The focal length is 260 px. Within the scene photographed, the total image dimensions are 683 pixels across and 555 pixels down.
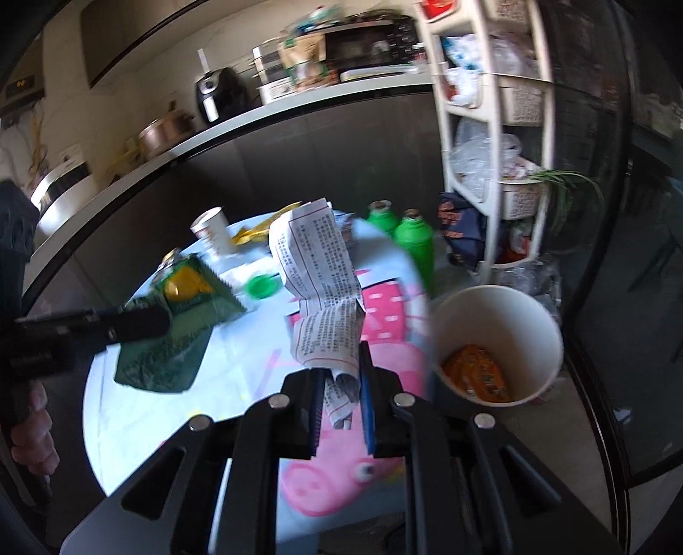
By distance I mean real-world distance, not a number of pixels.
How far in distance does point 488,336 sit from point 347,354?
1.368ft

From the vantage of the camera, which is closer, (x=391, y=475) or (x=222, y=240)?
(x=391, y=475)

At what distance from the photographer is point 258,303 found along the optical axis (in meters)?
0.32

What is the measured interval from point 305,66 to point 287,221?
1.14m

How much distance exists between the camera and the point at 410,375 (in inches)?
7.90

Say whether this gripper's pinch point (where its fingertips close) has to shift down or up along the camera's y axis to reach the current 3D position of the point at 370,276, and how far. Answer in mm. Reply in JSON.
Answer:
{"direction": "up", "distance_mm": 44}

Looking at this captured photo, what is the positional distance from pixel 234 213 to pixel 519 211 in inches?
45.19

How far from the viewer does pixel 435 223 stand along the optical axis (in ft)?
4.03

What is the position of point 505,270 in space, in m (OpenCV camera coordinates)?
(0.518, -0.042, 0.717)

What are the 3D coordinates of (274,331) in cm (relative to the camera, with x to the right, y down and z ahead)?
(-7.3, 5.2, 27.4)

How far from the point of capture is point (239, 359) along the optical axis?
254 millimetres

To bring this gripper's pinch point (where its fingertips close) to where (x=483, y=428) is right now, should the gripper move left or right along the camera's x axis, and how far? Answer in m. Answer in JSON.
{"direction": "right", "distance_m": 0.040}

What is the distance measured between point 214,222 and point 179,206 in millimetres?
819

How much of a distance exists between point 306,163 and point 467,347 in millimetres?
922

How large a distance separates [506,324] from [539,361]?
9.2cm

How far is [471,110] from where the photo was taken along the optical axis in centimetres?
52.8

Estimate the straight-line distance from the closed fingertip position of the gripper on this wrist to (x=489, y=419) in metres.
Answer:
0.08

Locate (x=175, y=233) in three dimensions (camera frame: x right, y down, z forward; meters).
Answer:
(-0.700, -0.210, 0.931)

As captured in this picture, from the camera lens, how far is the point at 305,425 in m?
0.07

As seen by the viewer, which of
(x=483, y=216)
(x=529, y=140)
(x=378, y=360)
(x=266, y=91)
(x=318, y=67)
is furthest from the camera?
(x=266, y=91)

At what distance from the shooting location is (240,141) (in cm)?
92.0

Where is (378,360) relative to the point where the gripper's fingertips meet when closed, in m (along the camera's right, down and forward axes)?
(0.030, 0.030, 0.087)

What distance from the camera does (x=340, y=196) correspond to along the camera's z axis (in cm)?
112.0

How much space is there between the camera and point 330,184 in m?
1.08

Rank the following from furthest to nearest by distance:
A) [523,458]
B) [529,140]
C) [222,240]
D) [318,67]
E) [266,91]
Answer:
[266,91] > [318,67] > [529,140] > [222,240] > [523,458]

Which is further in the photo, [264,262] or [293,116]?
[293,116]
